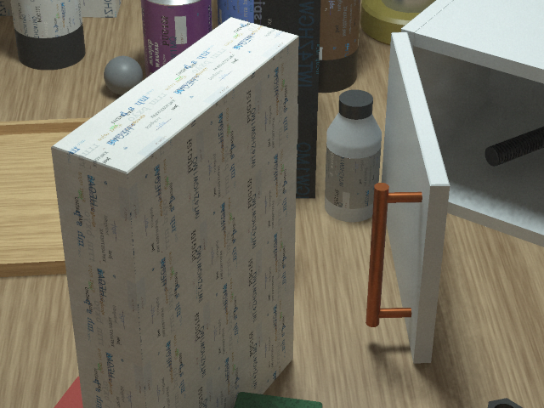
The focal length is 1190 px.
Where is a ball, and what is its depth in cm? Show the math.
Location: (122, 74)
Edge pixels: (106, 85), (137, 62)
Apparent size = √((137 - 106)² + (85 - 62)²) = 39 px
Physical size ≈ 4.1 cm
Depth = focal length × physical size / apparent size = 1190 × 4.1 / 39 = 125.1 cm
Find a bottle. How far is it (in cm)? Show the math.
Location: (352, 158)
Edge pixels: (350, 221), (356, 90)
Apparent size = √((356 - 350)² + (221 - 90)²) = 131 px
Physical size ≈ 12.3 cm
Depth = focal length × physical size / apparent size = 1190 × 12.3 / 131 = 111.7 cm
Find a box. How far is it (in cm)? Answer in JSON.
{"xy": [186, 226], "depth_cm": 72.7}
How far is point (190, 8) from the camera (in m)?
1.23
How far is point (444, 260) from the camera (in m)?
1.05
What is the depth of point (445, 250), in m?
1.06
